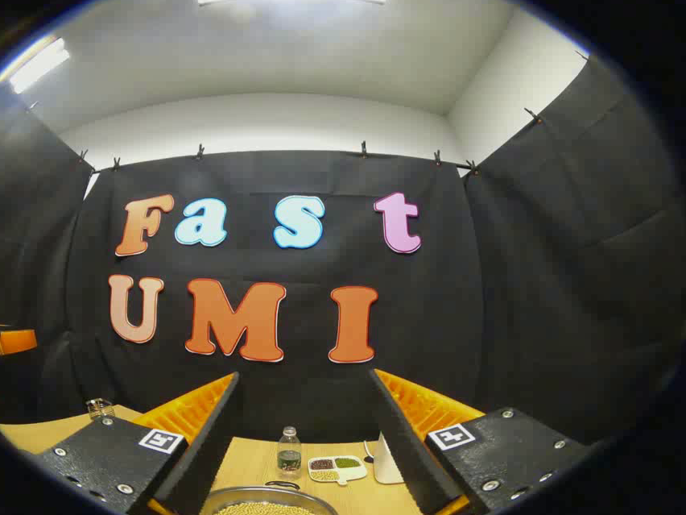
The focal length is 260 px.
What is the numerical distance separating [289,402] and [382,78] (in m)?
2.593

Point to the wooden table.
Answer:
(353,513)

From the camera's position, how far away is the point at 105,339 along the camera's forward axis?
59.7cm

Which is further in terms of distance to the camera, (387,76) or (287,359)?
(387,76)

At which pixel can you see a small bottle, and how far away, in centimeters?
[289, 451], 41.1 centimeters

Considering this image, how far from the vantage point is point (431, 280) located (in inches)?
36.04

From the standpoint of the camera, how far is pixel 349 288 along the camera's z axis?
86.6 cm

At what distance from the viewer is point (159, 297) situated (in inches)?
27.61

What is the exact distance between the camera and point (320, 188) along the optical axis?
0.968 metres

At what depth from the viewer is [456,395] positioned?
794 millimetres

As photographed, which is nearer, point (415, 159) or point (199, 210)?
point (199, 210)

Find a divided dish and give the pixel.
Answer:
(336,470)

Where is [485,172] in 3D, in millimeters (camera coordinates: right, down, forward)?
(675, -440, 1012)

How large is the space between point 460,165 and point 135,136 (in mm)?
2493

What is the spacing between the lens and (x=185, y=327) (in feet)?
2.397

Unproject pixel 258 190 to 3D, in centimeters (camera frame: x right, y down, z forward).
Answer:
(-31.2, -29.1, 91.3)

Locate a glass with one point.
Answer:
(100, 408)

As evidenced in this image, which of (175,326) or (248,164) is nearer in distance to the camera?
(175,326)

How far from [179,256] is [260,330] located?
405 mm

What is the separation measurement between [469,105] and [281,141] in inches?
67.34

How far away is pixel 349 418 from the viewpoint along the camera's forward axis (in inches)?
29.04
